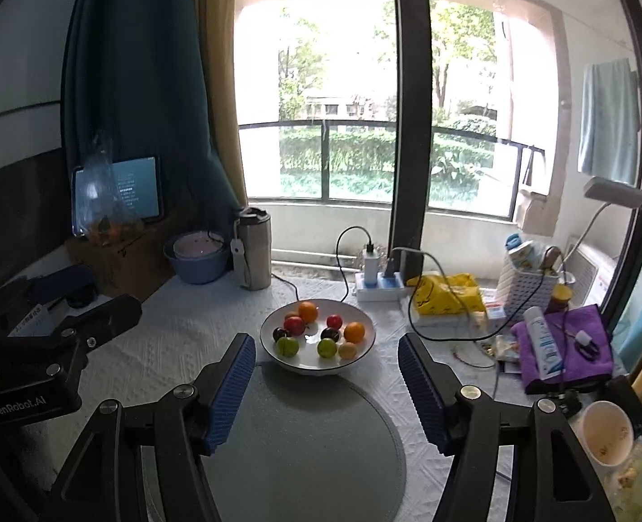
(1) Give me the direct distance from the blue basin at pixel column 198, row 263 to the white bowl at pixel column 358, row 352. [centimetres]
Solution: 36.8 centimetres.
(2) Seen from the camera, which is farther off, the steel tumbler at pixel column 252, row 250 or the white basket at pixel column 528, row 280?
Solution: The steel tumbler.
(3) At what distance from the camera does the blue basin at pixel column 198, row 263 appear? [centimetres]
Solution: 53.9 centimetres.
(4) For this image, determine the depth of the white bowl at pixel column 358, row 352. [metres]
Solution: 0.393 metres.
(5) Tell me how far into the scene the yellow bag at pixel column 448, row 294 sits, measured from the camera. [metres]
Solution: 0.435 metres.
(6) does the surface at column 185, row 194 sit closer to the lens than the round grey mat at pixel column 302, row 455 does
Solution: No.
